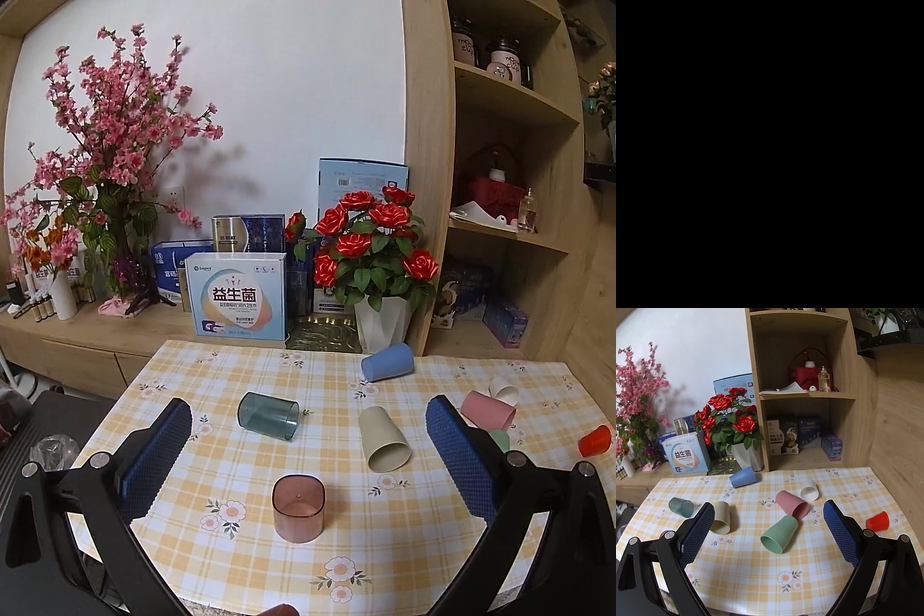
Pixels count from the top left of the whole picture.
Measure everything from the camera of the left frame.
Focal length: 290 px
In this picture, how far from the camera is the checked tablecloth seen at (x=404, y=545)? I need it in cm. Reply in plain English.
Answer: In this image, the depth of the checked tablecloth seen at (x=404, y=545) is roughly 28.5cm.
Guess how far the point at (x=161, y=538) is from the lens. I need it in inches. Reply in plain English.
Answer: The point at (x=161, y=538) has a depth from the camera of 10.7in.
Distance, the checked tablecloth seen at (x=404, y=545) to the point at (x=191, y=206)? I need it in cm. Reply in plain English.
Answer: The distance of the checked tablecloth seen at (x=404, y=545) from the point at (x=191, y=206) is about 112.5cm.
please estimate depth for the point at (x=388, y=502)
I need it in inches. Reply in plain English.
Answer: Measured from the camera, the point at (x=388, y=502) is 14.0in away.
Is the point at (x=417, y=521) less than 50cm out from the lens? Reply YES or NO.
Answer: YES.
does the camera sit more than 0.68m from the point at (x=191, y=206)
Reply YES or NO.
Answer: YES.
